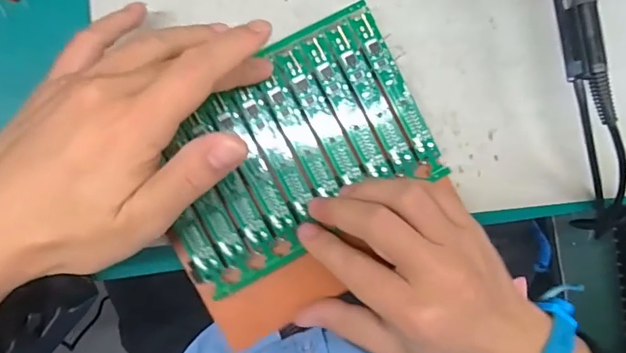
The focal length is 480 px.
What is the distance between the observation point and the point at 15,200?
0.218m

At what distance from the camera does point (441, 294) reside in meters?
0.251

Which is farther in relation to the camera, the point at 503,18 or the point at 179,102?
the point at 503,18

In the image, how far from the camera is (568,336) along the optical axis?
10.97 inches

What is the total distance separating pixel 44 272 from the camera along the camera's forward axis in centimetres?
22.8

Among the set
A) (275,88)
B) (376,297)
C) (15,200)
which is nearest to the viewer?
(15,200)

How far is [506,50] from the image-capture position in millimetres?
317

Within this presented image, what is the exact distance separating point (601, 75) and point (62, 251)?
28.9 centimetres

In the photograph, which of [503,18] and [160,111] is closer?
[160,111]

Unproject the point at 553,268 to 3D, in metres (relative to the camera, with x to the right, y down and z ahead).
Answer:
(0.310, 0.117, 0.599)

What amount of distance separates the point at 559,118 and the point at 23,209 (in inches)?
12.17

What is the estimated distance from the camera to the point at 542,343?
274 millimetres

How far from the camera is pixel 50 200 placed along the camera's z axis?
21.8 cm

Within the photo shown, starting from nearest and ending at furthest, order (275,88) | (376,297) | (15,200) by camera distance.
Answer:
(15,200) < (376,297) < (275,88)

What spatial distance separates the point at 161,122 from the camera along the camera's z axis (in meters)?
0.225

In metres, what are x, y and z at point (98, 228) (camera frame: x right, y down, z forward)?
(-0.094, 0.023, 0.221)

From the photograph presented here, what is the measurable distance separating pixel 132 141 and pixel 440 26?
0.206m

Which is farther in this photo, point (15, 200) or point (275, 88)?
point (275, 88)

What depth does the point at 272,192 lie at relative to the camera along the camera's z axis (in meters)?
0.298

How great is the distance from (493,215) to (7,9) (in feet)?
1.076

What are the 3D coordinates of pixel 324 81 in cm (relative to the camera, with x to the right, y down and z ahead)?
(0.8, -5.9, 29.8)

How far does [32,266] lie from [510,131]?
11.08 inches

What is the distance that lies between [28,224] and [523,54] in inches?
11.84
